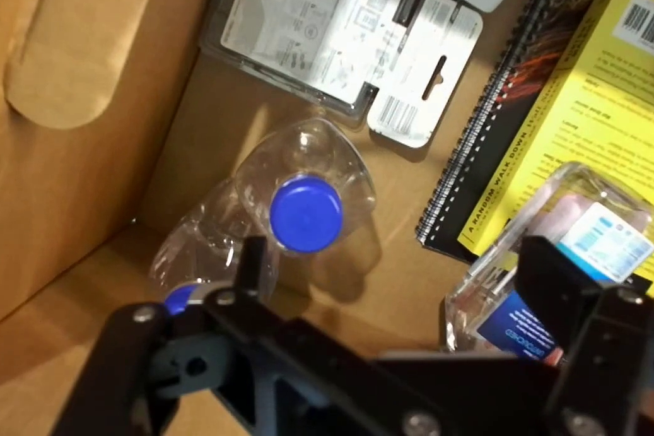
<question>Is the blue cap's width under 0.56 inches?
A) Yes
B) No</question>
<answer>B</answer>
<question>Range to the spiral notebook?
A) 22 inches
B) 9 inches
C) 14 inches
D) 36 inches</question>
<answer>C</answer>
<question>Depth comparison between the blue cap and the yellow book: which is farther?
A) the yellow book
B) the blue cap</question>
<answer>A</answer>
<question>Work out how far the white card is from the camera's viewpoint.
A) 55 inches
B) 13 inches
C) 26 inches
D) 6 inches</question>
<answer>B</answer>
